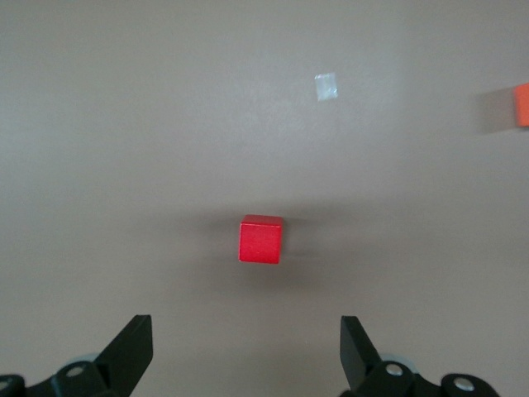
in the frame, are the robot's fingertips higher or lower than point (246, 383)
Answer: higher
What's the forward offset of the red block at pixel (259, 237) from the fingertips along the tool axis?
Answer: 21.0 cm
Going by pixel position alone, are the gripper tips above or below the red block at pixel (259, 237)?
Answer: below
